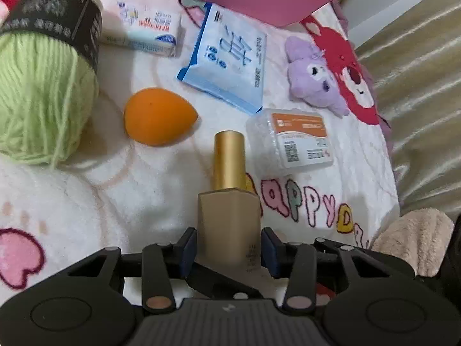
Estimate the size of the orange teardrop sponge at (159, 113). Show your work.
Real size ≈ 4.0 cm
Edges: (141, 143), (173, 92)
Apparent size = √((173 - 141)² + (143 - 92)²) = 60 px
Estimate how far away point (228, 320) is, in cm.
5.5
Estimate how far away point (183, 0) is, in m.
0.207
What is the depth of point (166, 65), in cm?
18.3
